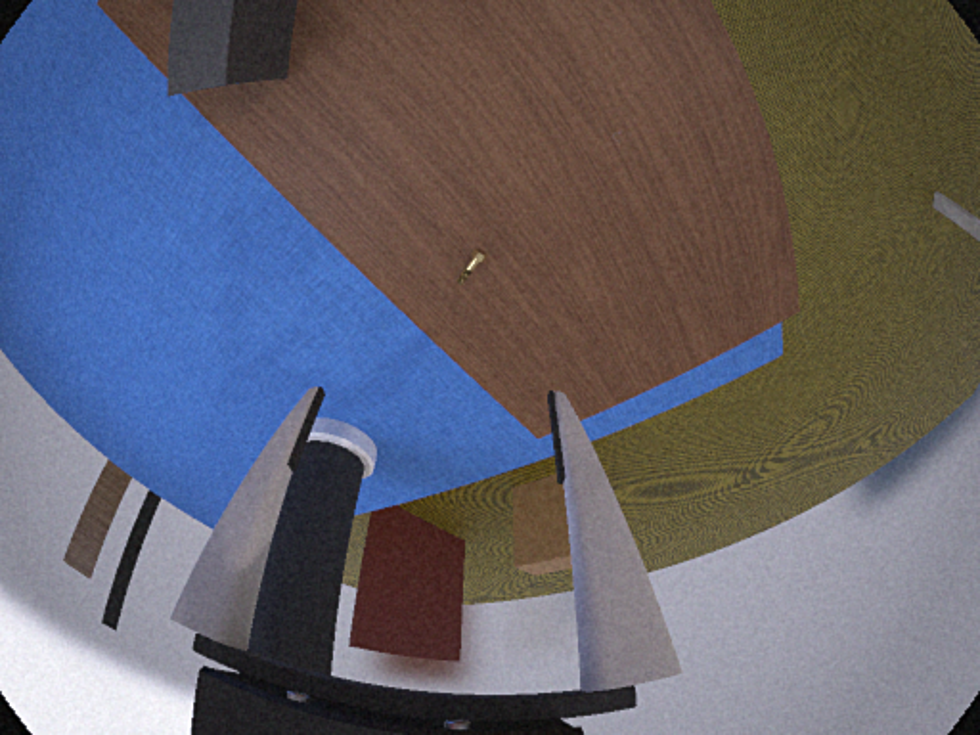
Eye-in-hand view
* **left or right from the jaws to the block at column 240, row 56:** left
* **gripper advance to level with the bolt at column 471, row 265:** 10.7 cm
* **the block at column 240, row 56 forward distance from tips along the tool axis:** 6.5 cm
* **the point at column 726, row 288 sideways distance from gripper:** right by 19.4 cm
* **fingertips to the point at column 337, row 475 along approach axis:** 6.2 cm
